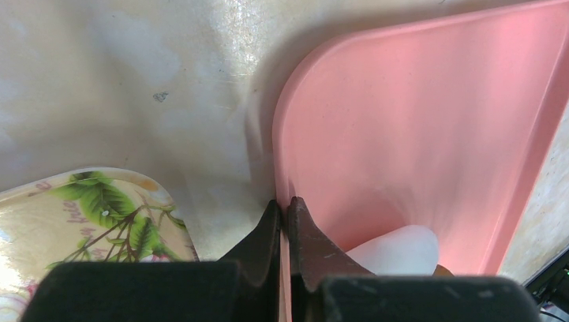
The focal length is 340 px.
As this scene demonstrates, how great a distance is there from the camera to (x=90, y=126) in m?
0.100

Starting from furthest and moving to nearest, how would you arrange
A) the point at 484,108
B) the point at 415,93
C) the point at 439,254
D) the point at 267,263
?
the point at 439,254, the point at 484,108, the point at 415,93, the point at 267,263

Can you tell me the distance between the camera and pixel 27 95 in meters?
0.089

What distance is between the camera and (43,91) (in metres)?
0.091

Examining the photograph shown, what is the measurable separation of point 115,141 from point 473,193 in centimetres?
23.5

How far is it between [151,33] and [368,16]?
82mm

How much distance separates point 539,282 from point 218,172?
51.6cm

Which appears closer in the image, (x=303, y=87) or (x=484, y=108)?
(x=303, y=87)

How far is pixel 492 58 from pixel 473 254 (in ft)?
0.610

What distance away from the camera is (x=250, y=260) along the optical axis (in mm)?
82

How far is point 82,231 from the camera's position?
11.0 centimetres

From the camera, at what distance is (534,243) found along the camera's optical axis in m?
0.386

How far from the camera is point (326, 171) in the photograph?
155 mm

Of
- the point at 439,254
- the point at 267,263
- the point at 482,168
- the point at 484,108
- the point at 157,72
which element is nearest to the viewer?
the point at 267,263

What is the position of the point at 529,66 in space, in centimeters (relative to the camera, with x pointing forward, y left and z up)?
(20.7, -15.2, 5.8)

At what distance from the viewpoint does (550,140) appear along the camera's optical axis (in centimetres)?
25.5

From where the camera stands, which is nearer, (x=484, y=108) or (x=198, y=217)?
(x=198, y=217)

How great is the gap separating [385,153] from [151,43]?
0.120 meters

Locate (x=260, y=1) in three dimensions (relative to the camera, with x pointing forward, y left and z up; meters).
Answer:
(0.110, 0.008, 0.051)

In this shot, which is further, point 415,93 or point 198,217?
point 415,93

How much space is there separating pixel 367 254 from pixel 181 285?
17.1cm

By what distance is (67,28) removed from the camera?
0.088 metres

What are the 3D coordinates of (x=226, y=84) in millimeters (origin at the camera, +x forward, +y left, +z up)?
(116, 20, 26)
